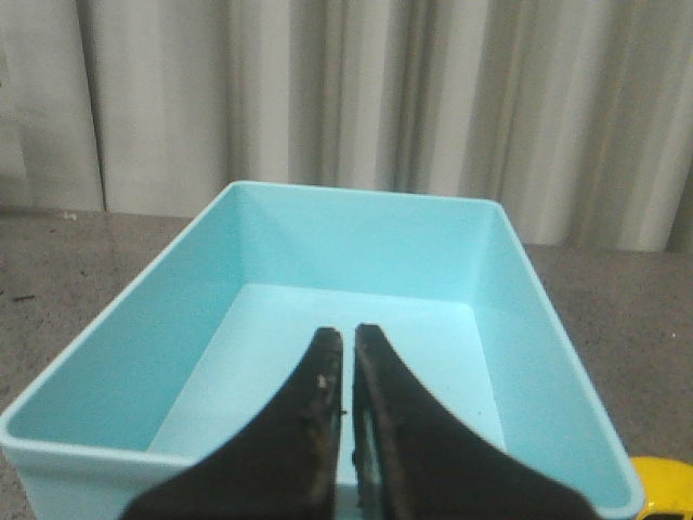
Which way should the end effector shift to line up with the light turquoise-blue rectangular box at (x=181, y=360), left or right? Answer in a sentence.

Relative to my fingers, the light turquoise-blue rectangular box at (x=181, y=360) is on my left.

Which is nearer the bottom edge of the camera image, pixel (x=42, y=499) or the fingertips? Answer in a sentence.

Pixel (x=42, y=499) is closer to the bottom edge than the fingertips.

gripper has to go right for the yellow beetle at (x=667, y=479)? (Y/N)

Y

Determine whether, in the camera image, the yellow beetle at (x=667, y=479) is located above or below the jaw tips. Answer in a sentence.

In the camera image, the yellow beetle at (x=667, y=479) is below the jaw tips.

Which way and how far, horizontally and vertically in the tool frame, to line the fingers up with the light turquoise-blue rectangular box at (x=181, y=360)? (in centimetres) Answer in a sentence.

Aligning the claw with the light turquoise-blue rectangular box at (x=181, y=360) in the gripper frame takes 10.8 centimetres to the left and 13.0 centimetres down.

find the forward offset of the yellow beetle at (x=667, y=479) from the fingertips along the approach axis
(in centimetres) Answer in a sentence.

The axial distance from the jaws to the yellow beetle at (x=667, y=479) is 11.8 centimetres.

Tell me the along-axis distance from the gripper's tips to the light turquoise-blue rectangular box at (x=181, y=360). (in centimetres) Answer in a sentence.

The forward offset of the light turquoise-blue rectangular box at (x=181, y=360) from the gripper's fingertips along the approach axis is 21.2 centimetres.

